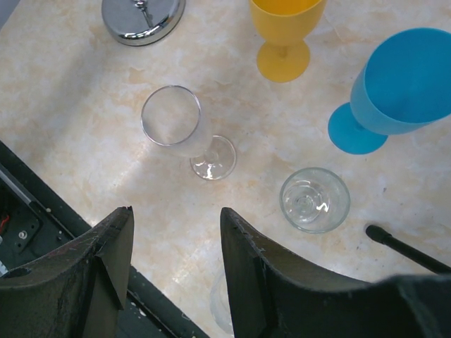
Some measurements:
Prompt: sideways offset the blue goblet at (416,81) vs gripper
(Unit: millimeters)
Response: right 234 millimetres

Prompt: Along the approach direction, how far must the gripper still advance to reach the blue goblet at (416,81)? (Unit: millimeters)
Response: approximately 177 millimetres

Prompt: How far past the fingertips, in the pointing direction, is the yellow goblet at (285,17)? (Unit: millimeters)
Response: approximately 220 millimetres

Prompt: Is the gripper going to be short of the black rod at (376,232) even after moving 200 millimetres in the direction it points?
Response: nope

Prompt: Looking down from my wrist, is the yellow goblet at (285,17) off to my left?
Response: nope

Prompt: Side offset from my fingertips to the black rod at (376,232)? (Unit: millimeters)
Response: right 243 millimetres

